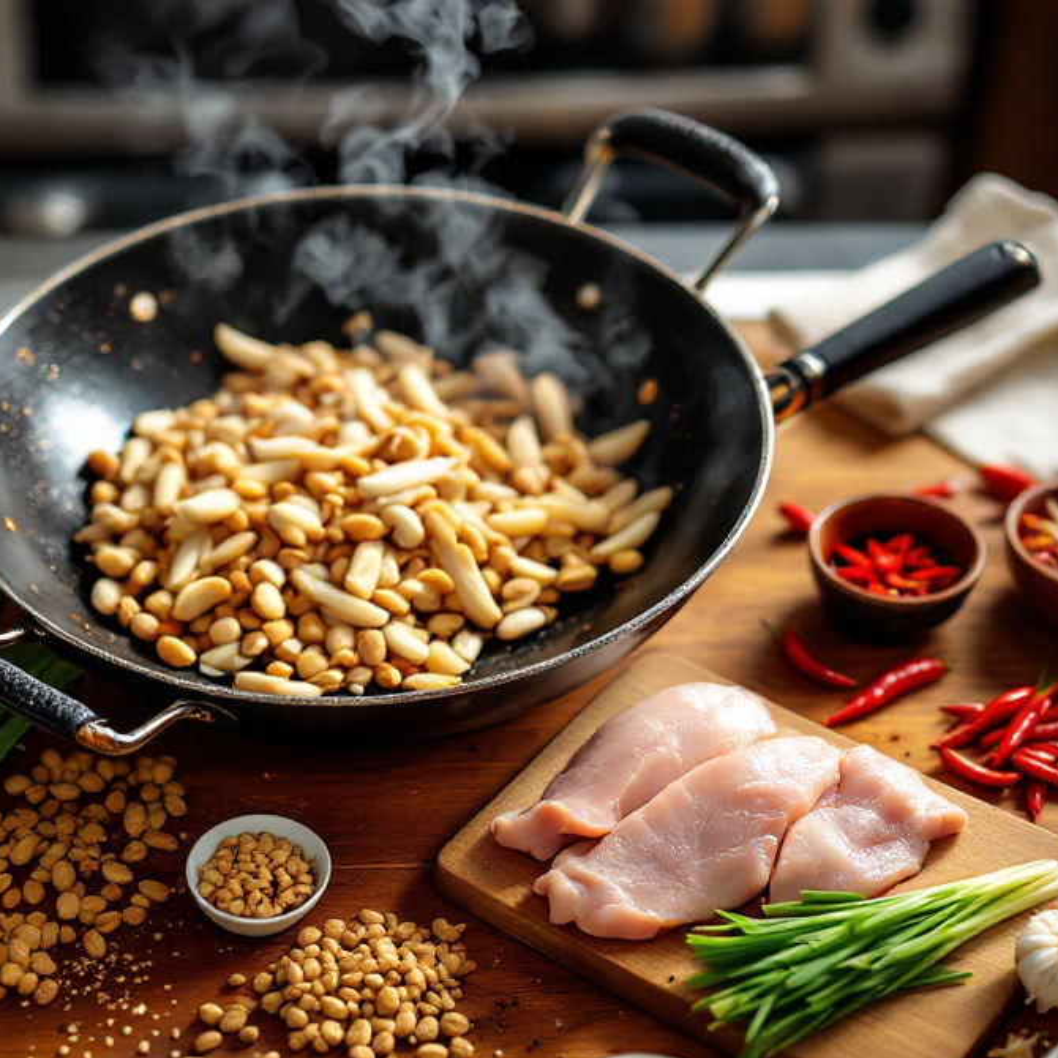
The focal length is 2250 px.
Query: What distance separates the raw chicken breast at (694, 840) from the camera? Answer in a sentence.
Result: It's 86.0 cm away.
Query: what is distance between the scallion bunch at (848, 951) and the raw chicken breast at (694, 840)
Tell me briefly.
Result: 7.3 cm or so.
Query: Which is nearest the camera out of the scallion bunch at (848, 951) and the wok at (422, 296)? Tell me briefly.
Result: Closer: the scallion bunch
